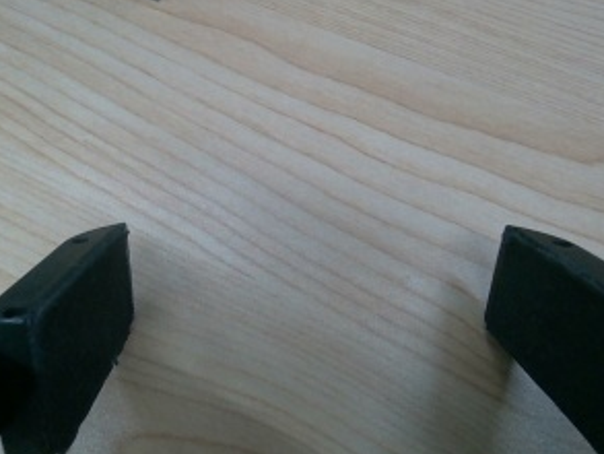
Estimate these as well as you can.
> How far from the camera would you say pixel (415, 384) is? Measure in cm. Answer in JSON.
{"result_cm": 9.9}
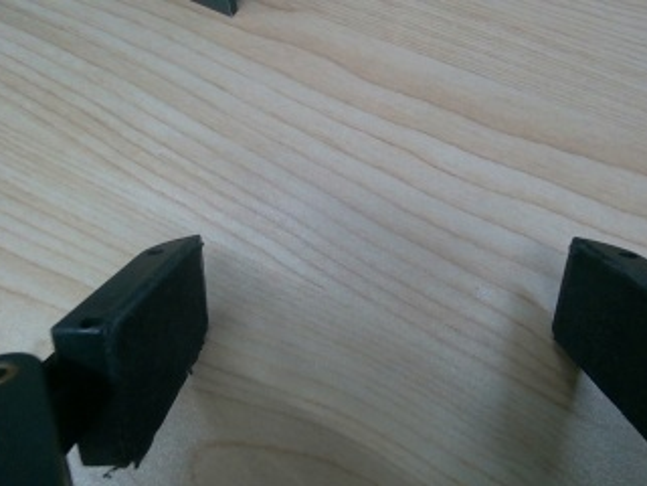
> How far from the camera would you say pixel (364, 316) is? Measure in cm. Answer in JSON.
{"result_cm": 10.4}
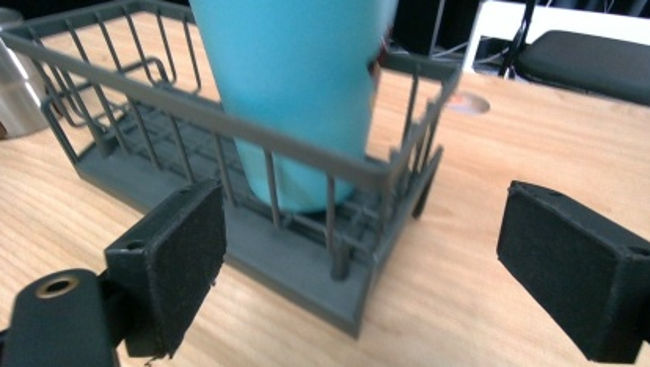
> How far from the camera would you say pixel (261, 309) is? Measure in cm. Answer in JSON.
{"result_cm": 17.6}
